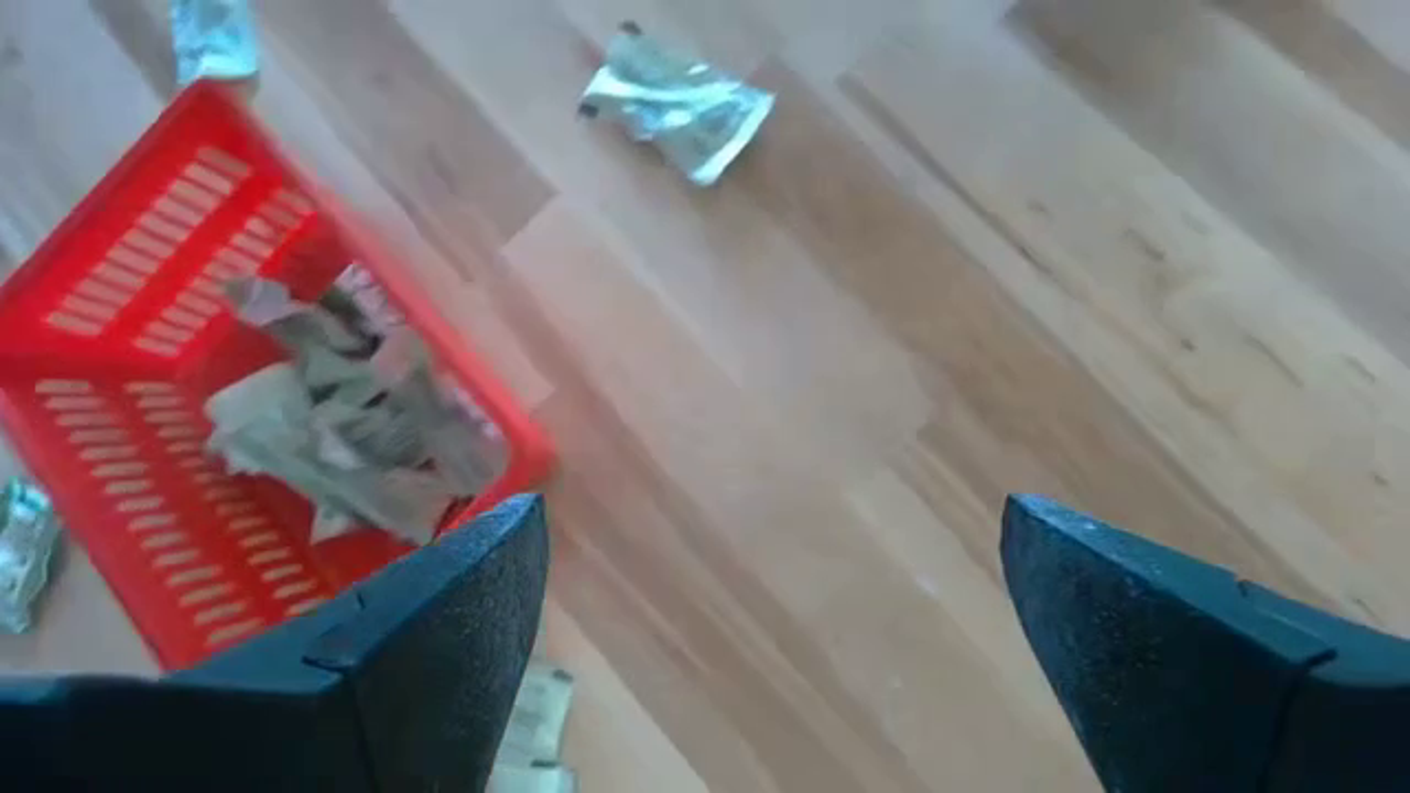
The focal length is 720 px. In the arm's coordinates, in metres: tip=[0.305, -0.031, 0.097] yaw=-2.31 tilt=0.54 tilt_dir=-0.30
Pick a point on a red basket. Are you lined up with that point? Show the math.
Red basket: at (124, 340)
Spot straight below the gripper: (840, 509)
Error right in the picture ≈ -0.231 m
Error up in the picture ≈ 0.053 m
Picture right, in the arm's axes = (cos(yaw), sin(yaw)) = (cos(-2.31), sin(-2.31)) = (-0.674, -0.739)
Picture up, in the arm's axes = (-sin(yaw), cos(yaw)) = (0.739, -0.674)
Move = error right × picture right + error up × picture up = -0.231 × (-0.674, -0.739) + 0.053 × (0.739, -0.674) = (0.195, 0.135) m
Goal = tip + move = (0.305, -0.031) + (0.195, 0.135) = (0.500, 0.104) m
Length of the move = √(0.195² + 0.135²) = 0.237 m
Lined up (within 0.02 m)? 0.237 ≥ 0.02, so no
